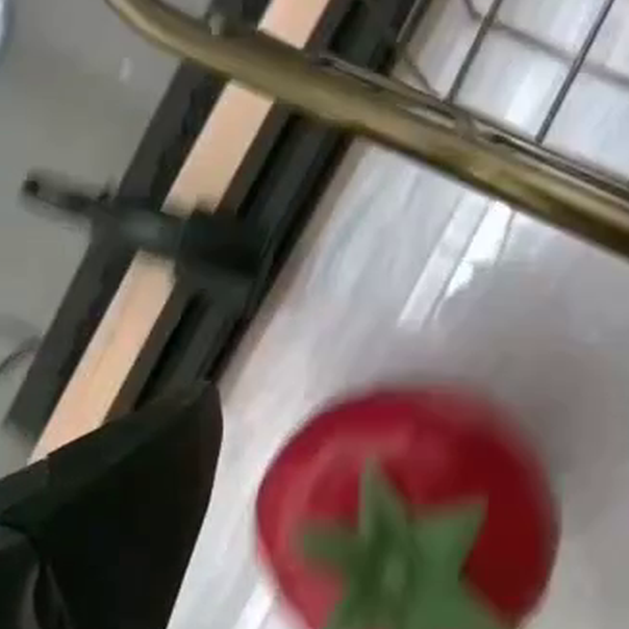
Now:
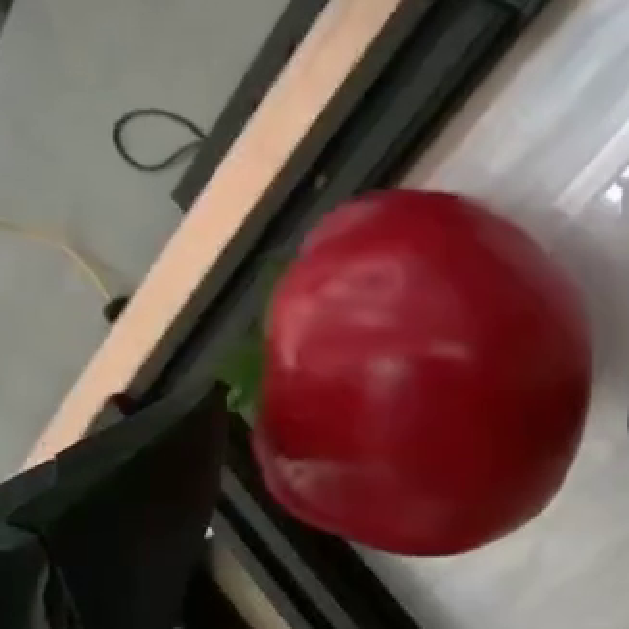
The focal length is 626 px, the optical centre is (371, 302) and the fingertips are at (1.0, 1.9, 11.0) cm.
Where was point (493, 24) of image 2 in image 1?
[228, 319]
